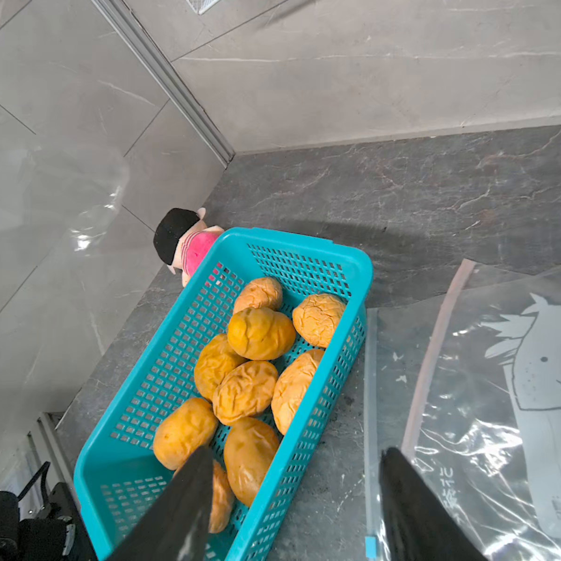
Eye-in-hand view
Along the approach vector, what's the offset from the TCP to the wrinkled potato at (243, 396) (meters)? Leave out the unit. 0.212
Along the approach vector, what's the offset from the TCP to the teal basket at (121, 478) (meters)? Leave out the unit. 0.177
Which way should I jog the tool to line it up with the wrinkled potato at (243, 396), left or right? left
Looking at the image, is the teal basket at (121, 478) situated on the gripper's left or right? left
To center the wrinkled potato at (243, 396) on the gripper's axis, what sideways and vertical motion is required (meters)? left 0.070 and down 0.191
